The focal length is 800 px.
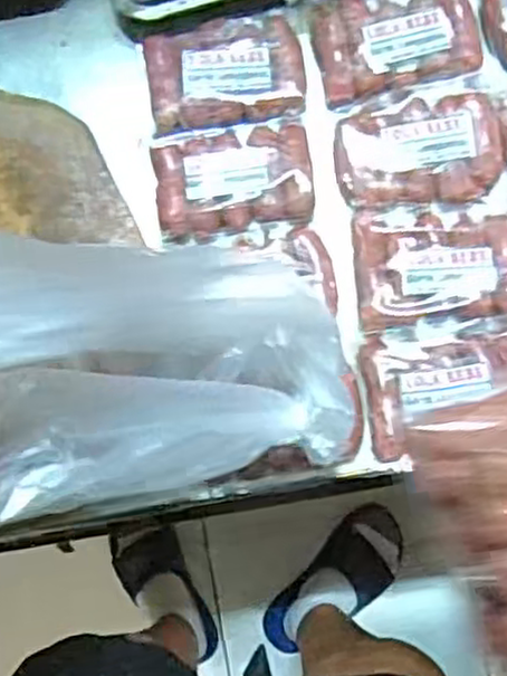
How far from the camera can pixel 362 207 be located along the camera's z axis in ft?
2.110

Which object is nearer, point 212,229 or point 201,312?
point 201,312

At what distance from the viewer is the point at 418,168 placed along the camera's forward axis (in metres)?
0.637

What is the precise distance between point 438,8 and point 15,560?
1028mm

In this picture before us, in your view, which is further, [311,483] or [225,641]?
[225,641]

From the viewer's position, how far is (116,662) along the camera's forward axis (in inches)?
26.02

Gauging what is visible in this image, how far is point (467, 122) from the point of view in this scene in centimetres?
63.2

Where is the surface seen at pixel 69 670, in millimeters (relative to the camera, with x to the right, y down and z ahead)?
(-150, 270, 649)

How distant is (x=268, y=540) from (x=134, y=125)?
0.786 m

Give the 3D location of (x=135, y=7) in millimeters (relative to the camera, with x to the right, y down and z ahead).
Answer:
(-98, -274, 649)

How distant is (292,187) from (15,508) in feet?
1.177

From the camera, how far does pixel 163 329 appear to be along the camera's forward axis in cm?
48.1

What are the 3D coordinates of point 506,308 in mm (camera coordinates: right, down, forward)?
(196, -23, 629)

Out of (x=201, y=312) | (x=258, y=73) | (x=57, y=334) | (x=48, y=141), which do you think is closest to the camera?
(x=57, y=334)

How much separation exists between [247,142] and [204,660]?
871 millimetres

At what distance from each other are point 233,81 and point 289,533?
813 mm

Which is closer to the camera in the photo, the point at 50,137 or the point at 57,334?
the point at 57,334

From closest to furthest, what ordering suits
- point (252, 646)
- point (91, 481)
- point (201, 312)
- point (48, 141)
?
point (91, 481) < point (201, 312) < point (48, 141) < point (252, 646)

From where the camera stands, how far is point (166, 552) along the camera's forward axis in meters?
1.231

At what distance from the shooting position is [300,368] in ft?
1.757

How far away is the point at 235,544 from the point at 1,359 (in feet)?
3.224

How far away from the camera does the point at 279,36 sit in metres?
0.654

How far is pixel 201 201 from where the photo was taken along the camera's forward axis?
0.642 meters
